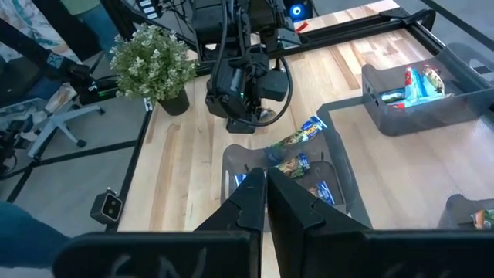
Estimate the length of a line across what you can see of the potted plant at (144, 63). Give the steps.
True size ≈ 17.7 cm
Endpoints: (110, 51), (190, 80)
Apparent size = √((190 - 110)² + (80 - 51)²) = 85 px
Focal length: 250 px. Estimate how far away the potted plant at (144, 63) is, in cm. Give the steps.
Distance from the camera = focal length × true size / apparent size = 250 × 17.7 / 85 = 52.1 cm
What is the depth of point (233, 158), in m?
0.453
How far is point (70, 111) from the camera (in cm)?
222.8
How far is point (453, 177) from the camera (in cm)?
39.2
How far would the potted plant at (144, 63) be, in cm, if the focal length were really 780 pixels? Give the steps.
Distance from the camera = focal length × true size / apparent size = 780 × 17.7 / 85 = 162.4 cm
